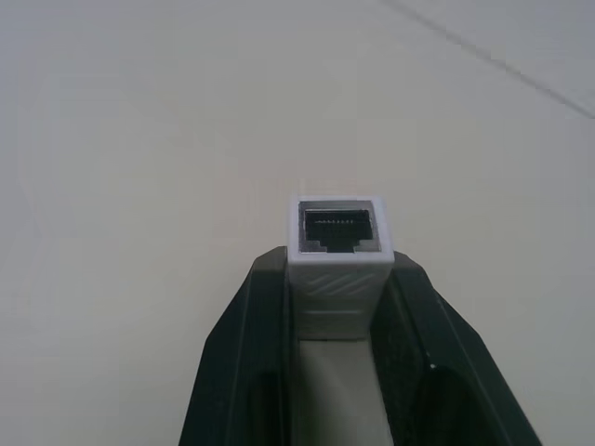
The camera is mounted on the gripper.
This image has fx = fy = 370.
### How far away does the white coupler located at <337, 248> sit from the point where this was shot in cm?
Approx. 7.4 cm.

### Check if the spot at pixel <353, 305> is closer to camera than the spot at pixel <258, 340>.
No.

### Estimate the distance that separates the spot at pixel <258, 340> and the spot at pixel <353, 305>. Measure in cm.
Approx. 2.8 cm.

